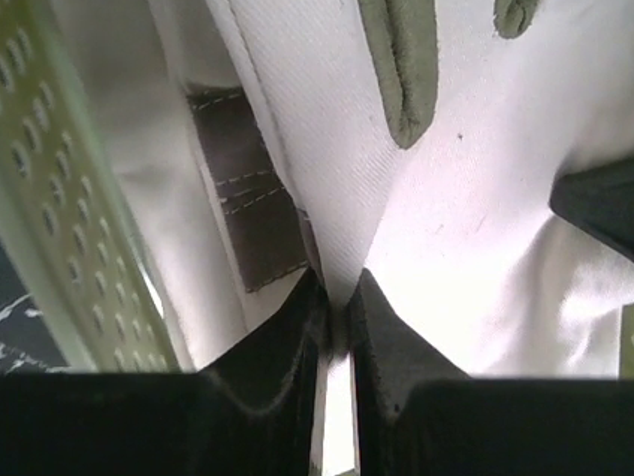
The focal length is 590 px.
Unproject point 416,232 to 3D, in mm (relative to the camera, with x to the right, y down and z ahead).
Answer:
(27, -2, 159)

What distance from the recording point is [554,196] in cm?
17.2

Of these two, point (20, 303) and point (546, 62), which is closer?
point (546, 62)

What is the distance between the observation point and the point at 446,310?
0.605 ft

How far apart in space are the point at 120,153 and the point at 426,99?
3.30 inches

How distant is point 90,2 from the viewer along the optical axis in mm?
144

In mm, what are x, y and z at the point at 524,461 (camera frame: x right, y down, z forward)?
(11, 12, 31)

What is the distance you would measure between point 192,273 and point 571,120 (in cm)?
11.5

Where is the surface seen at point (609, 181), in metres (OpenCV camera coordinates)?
(0.080, -0.015, 0.157)

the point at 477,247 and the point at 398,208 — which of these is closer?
the point at 398,208

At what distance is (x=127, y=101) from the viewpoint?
0.15 metres

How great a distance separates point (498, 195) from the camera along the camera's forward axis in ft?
0.54

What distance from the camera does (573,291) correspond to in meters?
0.18

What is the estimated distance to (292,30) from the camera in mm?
97

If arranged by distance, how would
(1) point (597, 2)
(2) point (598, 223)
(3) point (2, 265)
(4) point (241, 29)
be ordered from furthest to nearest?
(3) point (2, 265) → (2) point (598, 223) → (1) point (597, 2) → (4) point (241, 29)

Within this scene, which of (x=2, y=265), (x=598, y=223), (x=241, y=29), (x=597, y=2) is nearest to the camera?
(x=241, y=29)

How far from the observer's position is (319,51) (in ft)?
0.33

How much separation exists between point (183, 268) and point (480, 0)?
0.11 m

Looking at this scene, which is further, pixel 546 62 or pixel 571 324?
pixel 571 324

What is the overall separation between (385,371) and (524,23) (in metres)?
0.09

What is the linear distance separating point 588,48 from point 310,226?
3.45 inches

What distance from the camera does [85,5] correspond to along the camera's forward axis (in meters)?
0.14

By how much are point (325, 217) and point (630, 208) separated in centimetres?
9.2
